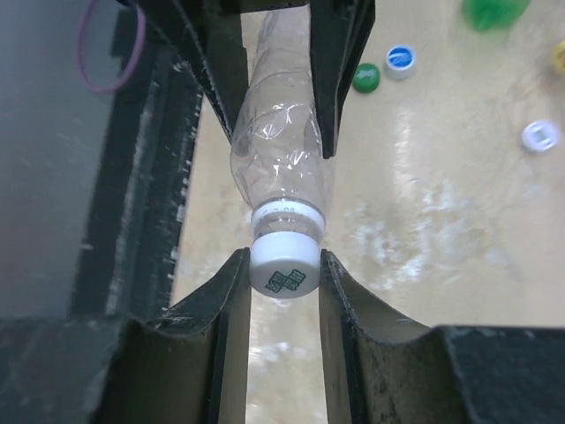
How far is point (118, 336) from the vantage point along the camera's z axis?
0.109 ft

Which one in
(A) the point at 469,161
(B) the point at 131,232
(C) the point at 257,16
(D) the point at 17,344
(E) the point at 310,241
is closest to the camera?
(D) the point at 17,344

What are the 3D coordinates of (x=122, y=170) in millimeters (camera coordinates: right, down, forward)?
(-189, -53, 391)

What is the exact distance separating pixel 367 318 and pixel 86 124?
0.443 meters

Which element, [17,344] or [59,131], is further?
[59,131]

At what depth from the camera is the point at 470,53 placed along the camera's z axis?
361 mm

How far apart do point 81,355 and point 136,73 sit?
455mm

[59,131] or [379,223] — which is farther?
[59,131]

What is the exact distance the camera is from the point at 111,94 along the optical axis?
413 mm

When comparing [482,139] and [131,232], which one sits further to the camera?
[131,232]

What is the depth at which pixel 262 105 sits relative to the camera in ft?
0.528

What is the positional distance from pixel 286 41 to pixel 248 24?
0.895ft

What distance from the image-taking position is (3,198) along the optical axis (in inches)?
16.14

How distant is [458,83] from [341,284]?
1.110 ft

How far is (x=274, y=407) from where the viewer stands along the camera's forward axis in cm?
32.0

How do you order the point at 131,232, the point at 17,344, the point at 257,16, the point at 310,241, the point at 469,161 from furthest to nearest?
the point at 257,16
the point at 131,232
the point at 469,161
the point at 310,241
the point at 17,344

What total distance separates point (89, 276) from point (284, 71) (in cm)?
32.5

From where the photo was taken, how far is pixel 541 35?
13.90 inches

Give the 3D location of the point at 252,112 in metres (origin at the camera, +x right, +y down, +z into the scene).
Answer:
(-0.018, -0.049, 0.164)

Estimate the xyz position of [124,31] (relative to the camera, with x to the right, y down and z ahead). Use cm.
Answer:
(-20.5, -23.2, 42.8)

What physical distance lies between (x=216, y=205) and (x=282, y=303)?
0.411ft

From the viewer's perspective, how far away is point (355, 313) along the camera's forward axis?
0.082 meters

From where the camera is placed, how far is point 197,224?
0.373 m
